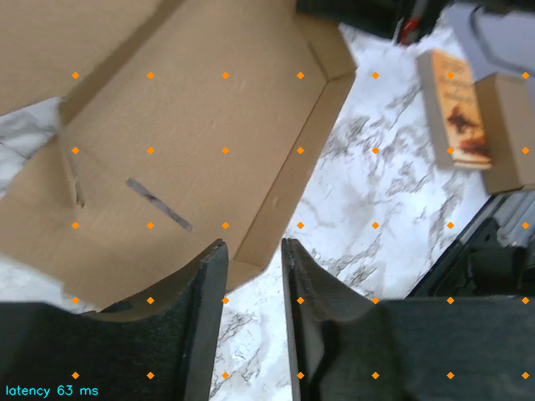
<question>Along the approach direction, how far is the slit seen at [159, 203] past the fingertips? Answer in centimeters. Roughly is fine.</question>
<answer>4cm.</answer>
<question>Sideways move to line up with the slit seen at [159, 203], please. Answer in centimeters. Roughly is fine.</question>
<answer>6cm to the left, more or less.</answer>
